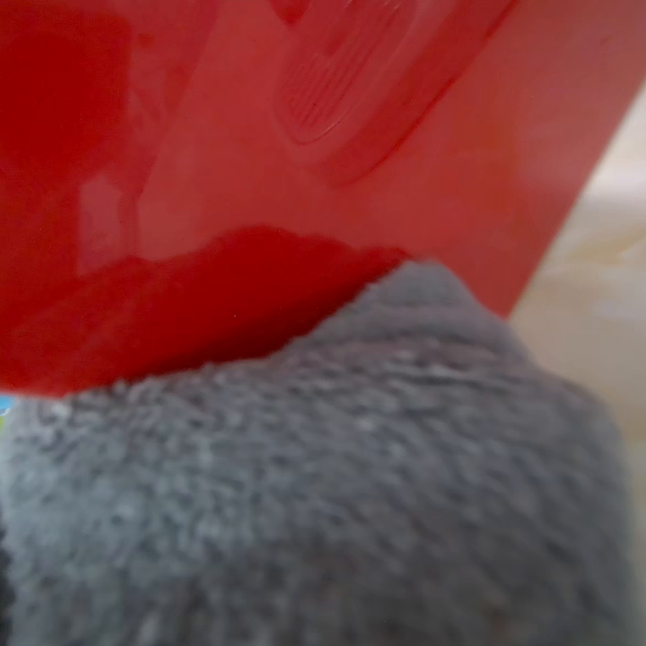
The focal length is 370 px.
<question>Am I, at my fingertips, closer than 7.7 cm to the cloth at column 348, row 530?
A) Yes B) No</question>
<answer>A</answer>
